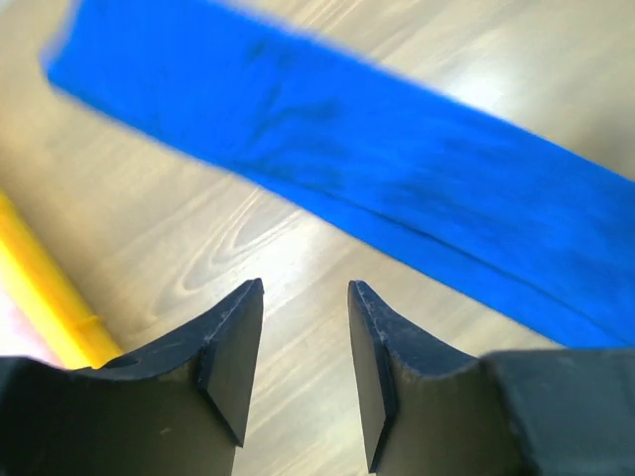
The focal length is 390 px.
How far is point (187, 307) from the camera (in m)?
0.337
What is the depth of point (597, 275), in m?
0.307
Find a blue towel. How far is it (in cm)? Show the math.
Pixel: (497, 212)
Edge pixels: (331, 221), (402, 79)
Apparent span = √((402 − 331)² + (221 − 79)²) = 159 px
Real span ≈ 13.3 cm
Depth = focal length × real span ÷ apparent span = 390 × 13.3 ÷ 159 = 32.6 cm
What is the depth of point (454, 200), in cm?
31.8
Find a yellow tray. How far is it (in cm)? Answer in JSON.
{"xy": [73, 332], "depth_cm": 29.6}
